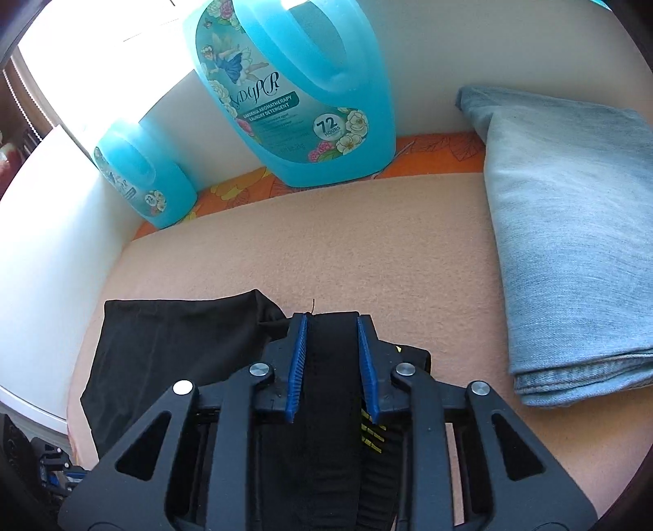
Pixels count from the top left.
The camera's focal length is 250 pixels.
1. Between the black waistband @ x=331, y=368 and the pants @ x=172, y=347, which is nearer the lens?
black waistband
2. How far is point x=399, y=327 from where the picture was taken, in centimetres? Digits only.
13.7
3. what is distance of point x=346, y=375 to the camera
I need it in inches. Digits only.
4.0
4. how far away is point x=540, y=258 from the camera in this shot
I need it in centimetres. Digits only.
8.7
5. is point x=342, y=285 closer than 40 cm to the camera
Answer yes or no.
yes
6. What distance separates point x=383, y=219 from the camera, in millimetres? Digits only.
190
